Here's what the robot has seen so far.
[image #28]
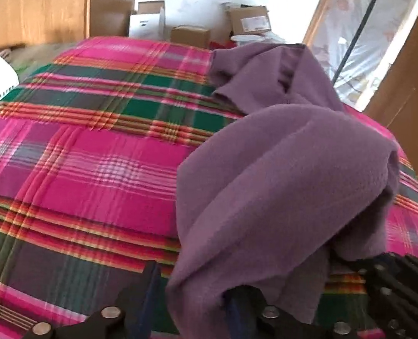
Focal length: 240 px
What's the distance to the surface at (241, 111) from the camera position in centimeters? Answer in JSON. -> {"answer_cm": 30.4}
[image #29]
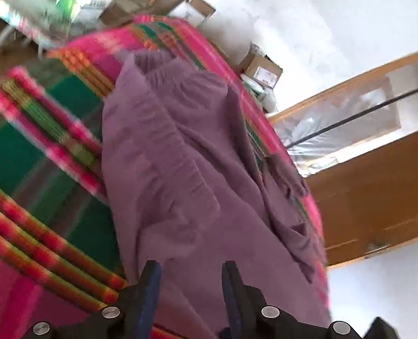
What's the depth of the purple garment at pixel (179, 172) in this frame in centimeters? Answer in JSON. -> {"answer_cm": 14.8}
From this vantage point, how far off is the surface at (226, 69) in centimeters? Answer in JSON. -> {"answer_cm": 53.1}
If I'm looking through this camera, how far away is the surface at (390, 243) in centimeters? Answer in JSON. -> {"answer_cm": 110.8}
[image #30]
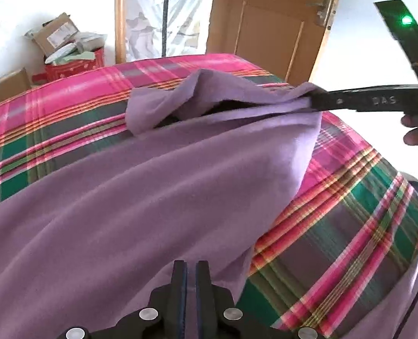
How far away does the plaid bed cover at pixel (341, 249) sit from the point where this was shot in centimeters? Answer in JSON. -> {"answer_cm": 18.2}
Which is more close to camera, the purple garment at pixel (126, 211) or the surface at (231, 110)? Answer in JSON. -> {"answer": "purple garment at pixel (126, 211)"}
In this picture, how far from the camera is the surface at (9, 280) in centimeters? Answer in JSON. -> {"answer_cm": 10.4}
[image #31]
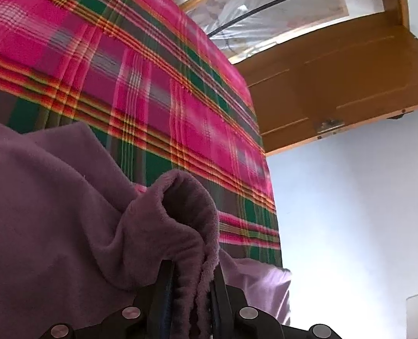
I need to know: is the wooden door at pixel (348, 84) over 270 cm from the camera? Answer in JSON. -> {"answer": false}
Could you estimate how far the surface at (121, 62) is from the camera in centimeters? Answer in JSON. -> {"answer_cm": 22.4}
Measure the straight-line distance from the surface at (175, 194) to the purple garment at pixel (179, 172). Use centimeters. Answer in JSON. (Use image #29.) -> {"answer_cm": 1.4}
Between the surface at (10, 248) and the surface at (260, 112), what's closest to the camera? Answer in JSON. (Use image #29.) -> {"answer": "surface at (10, 248)"}
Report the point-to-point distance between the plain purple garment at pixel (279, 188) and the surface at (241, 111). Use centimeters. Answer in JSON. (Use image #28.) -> {"answer_cm": 23.0}
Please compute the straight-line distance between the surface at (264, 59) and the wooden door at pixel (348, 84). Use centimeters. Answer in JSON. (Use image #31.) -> {"answer_cm": 79.0}
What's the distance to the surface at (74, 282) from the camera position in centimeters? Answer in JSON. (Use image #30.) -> {"answer_cm": 11.6}
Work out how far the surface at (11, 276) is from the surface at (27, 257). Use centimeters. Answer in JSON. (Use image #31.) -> {"answer_cm": 1.3}
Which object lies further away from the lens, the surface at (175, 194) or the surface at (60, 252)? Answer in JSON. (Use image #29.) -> {"answer": "surface at (175, 194)"}
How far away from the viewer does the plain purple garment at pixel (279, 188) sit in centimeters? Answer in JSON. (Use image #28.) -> {"answer_cm": 9.0}
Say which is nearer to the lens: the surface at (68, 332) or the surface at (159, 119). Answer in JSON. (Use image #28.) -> {"answer": "surface at (68, 332)"}
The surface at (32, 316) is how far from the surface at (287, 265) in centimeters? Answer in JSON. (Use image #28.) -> {"answer_cm": 15.8}
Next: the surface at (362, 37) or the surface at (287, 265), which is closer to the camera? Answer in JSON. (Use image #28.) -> {"answer": "surface at (287, 265)"}
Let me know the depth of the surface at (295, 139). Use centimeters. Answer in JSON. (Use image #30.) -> {"answer_cm": 22.7}
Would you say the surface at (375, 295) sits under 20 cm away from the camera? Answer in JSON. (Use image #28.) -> {"answer": true}
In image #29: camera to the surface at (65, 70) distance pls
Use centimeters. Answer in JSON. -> {"answer_cm": 16.1}
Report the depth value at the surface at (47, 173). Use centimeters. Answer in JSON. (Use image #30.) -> {"answer_cm": 19.6}
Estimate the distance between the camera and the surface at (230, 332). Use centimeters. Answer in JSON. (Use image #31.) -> {"answer_cm": 6.5}
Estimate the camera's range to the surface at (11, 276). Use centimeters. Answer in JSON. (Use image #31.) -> {"answer_cm": 7.1}
